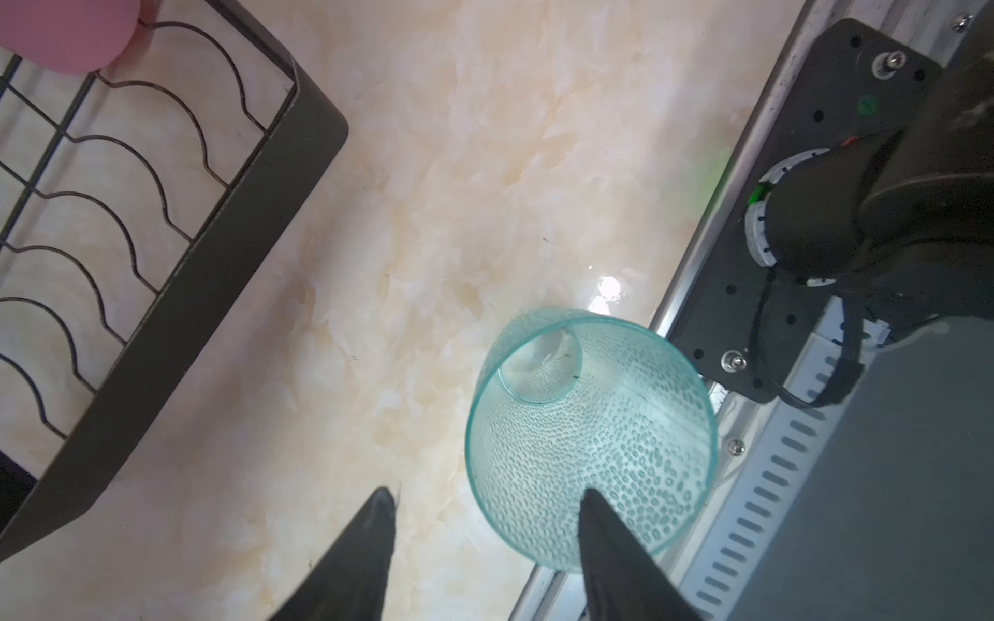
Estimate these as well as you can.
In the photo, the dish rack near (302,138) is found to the left of the gripper.
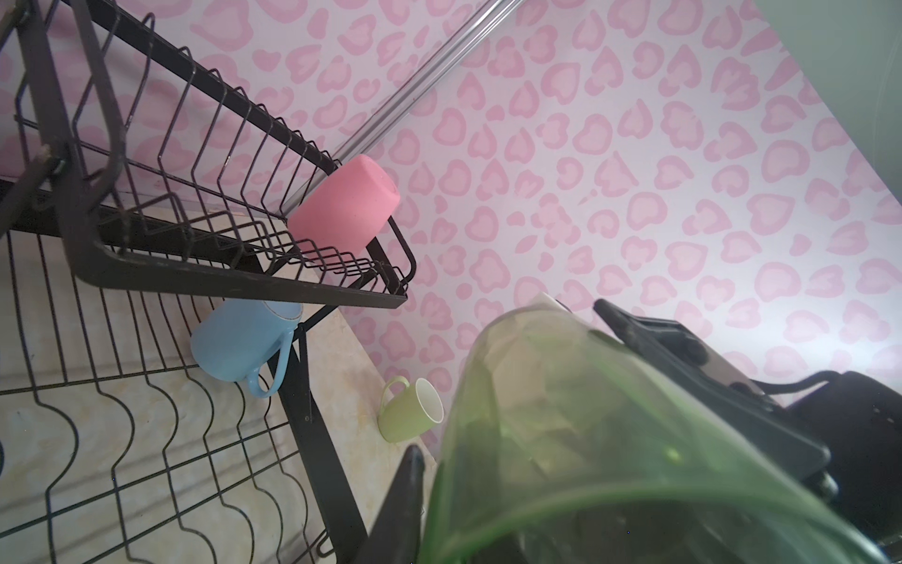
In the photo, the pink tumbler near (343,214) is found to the left of the gripper.
